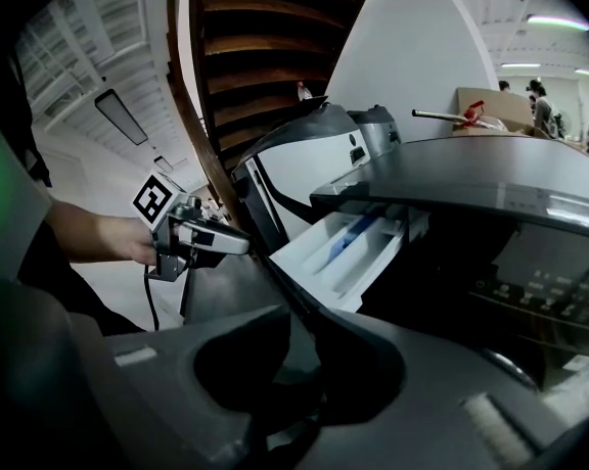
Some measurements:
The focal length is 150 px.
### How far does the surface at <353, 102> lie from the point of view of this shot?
120.2cm

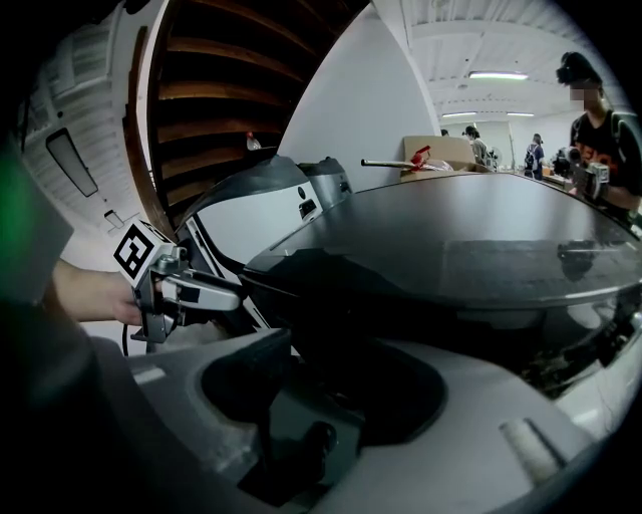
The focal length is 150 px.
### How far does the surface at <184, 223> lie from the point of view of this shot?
49.2cm

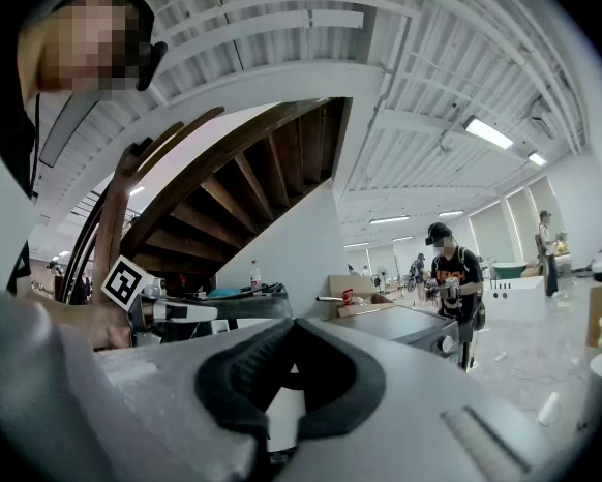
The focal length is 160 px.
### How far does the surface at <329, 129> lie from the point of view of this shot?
145.2cm

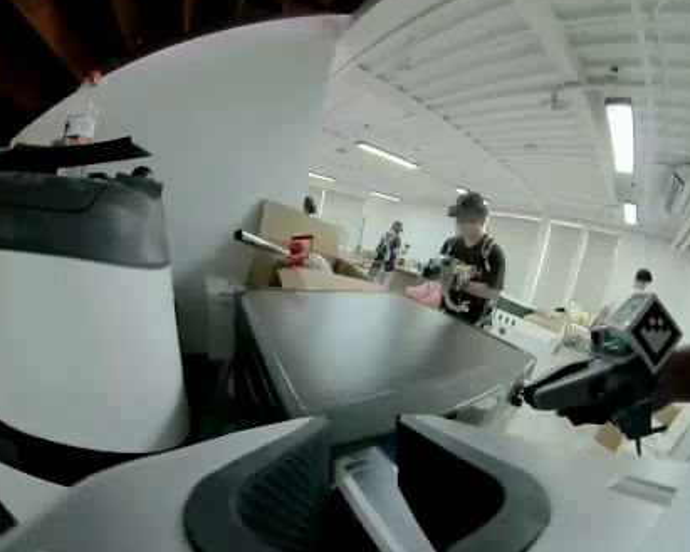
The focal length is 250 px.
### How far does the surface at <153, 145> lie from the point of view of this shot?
110.5cm

